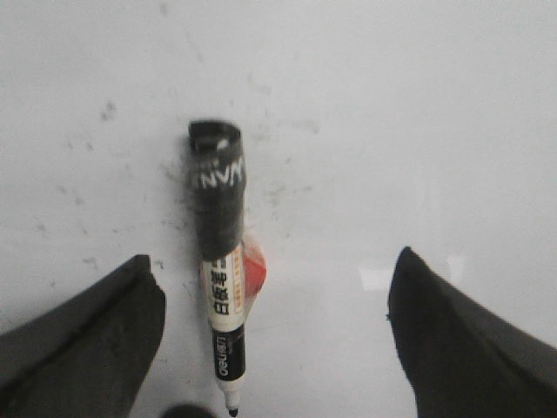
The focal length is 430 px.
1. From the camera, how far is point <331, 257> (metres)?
The camera is 0.201 metres from point <331, 257>.
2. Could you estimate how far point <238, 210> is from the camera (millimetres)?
It's roughly 158 millimetres from the lens.
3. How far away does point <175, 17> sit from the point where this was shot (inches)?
Maybe 5.9 inches.
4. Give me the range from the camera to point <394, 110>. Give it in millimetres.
That's 172 millimetres.
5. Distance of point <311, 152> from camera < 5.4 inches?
No.
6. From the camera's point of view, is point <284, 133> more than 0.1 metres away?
Yes.
